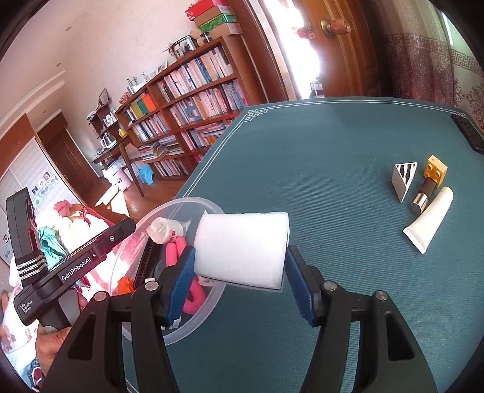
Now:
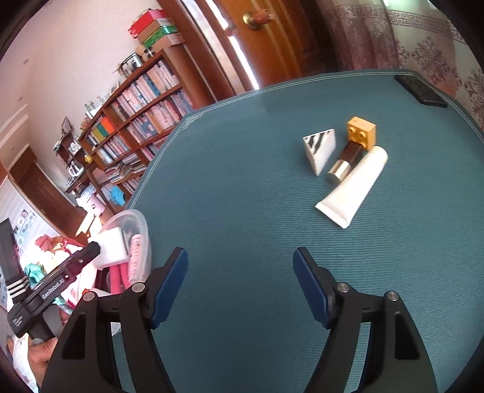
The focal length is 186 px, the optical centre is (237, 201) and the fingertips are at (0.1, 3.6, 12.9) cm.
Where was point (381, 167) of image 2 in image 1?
[448, 205]
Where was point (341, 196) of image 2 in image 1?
[422, 226]
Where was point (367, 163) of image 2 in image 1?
[441, 200]
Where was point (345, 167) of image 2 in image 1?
[424, 200]
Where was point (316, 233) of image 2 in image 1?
[400, 255]
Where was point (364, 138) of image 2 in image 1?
[439, 177]
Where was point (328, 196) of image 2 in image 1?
[413, 224]
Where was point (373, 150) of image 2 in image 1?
[445, 190]
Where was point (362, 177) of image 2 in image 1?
[437, 212]
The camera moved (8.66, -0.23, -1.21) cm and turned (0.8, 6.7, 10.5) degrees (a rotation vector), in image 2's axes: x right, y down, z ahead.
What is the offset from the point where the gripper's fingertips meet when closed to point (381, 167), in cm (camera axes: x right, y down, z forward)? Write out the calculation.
Match in image 1: (448, 205)
Lens distortion: too large to triangulate
Estimated depth ≈ 15.0 cm
Right of the camera ≈ 15.1 cm
Down from the camera ≈ -3.6 cm
From the fingertips = (right, down, depth) − fingertips = (15.1, -3.6, 15.0) − (0.1, 3.6, 12.9) = (15.0, -7.2, 2.1) cm
Between the fingers? no
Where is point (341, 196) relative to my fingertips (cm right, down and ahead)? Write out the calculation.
Match in image 1: (422, 226)
Lens distortion: too large to triangulate
Estimated depth ≈ 15.8 cm
Right of the camera ≈ 10.0 cm
Down from the camera ≈ -0.5 cm
From the fingertips = (right, down, depth) − fingertips = (10.0, -0.5, 15.8) − (0.1, 3.6, 12.9) = (9.9, -4.1, 2.9) cm
Between the fingers? no
